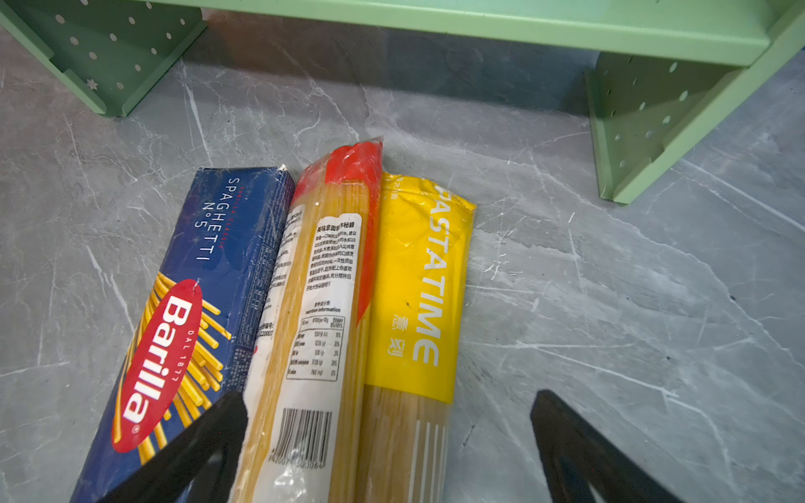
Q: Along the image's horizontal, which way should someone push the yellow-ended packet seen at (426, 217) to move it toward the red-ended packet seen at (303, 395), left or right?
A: left
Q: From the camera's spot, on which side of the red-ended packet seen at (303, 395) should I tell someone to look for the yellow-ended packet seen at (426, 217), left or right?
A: right
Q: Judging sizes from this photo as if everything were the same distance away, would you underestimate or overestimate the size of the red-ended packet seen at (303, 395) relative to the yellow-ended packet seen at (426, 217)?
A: overestimate
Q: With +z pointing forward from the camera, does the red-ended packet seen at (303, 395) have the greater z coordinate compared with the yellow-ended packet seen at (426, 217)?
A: no
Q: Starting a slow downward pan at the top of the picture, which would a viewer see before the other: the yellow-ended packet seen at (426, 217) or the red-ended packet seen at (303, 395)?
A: the yellow-ended packet
